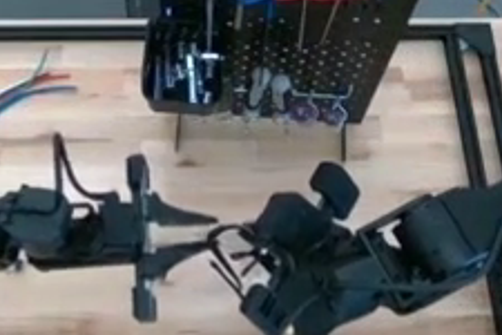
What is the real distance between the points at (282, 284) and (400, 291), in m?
0.14
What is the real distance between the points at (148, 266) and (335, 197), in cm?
21.2
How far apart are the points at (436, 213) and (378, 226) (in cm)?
5.0
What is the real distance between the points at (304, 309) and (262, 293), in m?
0.09
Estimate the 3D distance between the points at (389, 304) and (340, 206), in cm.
13.7
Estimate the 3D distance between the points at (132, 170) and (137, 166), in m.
0.007
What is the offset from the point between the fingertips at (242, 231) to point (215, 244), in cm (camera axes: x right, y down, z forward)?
-3.1, 1.3, -1.2
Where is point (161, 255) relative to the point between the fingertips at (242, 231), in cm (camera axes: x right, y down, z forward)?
-8.9, 2.2, -2.9
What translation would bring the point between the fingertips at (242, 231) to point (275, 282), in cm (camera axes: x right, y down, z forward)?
2.5, 3.9, -8.6
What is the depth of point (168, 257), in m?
0.77
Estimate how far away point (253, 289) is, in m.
0.69
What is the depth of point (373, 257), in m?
0.61
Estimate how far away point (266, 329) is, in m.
0.69
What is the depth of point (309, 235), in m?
0.67
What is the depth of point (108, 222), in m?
0.72
